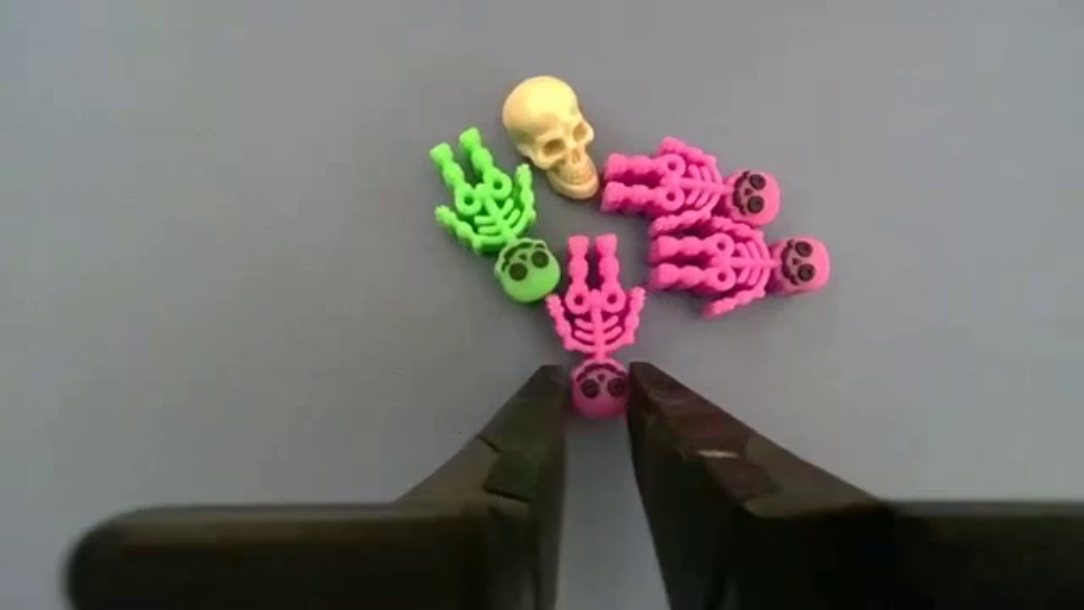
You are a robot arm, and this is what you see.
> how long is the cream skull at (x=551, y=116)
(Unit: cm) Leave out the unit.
2.5
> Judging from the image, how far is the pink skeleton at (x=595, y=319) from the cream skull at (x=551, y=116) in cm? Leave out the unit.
4.0
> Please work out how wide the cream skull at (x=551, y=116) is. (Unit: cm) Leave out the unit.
1.4
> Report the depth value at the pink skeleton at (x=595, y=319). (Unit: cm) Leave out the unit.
10.8
